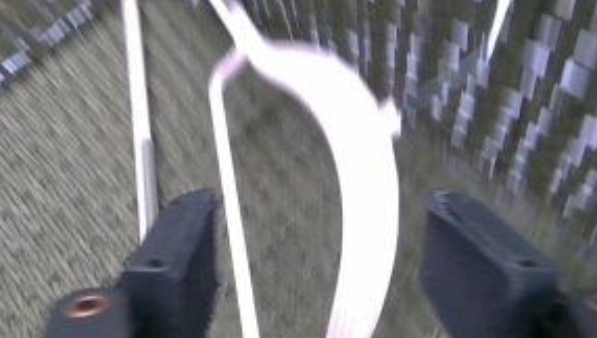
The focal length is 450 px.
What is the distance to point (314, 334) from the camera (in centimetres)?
18.5

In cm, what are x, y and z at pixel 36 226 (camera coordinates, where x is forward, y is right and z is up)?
(22.6, -13.6, -3.0)

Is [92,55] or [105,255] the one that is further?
[92,55]

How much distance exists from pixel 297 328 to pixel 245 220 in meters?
0.057

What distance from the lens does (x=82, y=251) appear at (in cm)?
21.6

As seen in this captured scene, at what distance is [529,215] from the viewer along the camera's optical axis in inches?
7.82

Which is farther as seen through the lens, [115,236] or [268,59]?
[115,236]

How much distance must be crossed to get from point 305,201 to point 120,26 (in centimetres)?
17.8

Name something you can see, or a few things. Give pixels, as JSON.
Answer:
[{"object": "pale white plastic hanger", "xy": [353, 207]}]

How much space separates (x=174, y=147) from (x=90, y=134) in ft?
0.172

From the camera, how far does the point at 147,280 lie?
0.230 ft

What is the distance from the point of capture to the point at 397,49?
19.1 centimetres

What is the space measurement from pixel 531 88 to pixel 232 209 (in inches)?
5.27

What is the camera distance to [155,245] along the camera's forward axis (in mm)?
79

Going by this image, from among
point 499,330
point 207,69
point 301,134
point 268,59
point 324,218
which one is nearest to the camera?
point 499,330

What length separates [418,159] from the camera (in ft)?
0.720

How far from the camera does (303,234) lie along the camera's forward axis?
20.8 centimetres

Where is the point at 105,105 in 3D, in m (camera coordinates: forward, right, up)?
(0.261, -0.113, 0.037)
